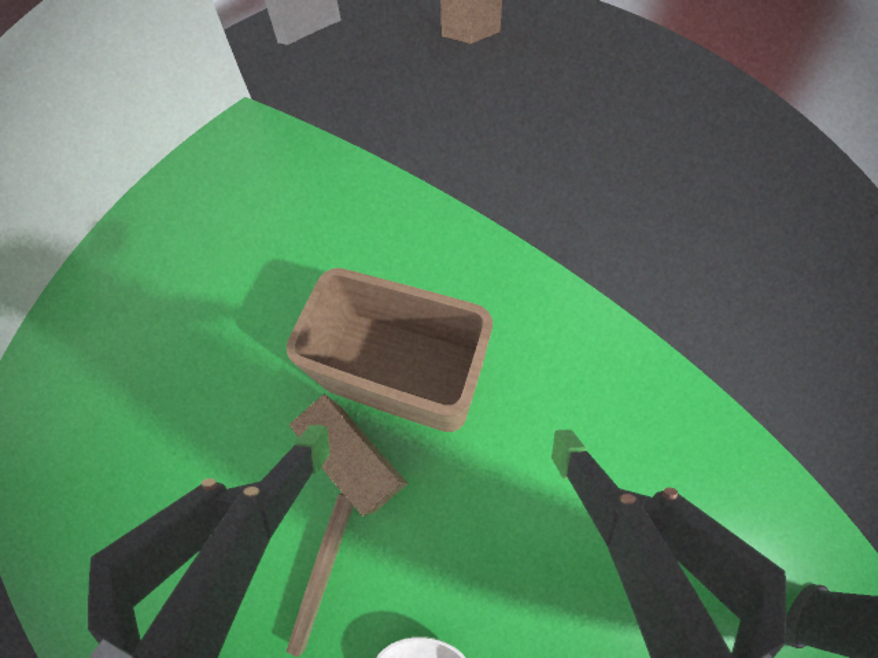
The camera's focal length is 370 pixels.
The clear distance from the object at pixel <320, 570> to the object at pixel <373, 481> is 5 mm.
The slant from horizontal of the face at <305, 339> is 89°.
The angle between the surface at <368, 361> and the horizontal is 0°.
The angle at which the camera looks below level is 66°.
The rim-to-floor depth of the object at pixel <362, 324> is 81 mm.
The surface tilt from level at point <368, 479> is 0°.
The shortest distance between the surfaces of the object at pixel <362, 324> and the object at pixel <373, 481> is 10 mm.
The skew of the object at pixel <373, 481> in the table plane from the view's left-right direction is 46°.
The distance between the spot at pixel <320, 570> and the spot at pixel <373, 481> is 110 mm.
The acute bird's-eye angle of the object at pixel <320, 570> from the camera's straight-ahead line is 21°.
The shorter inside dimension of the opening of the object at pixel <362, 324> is 77 mm.
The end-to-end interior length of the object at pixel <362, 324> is 138 mm.
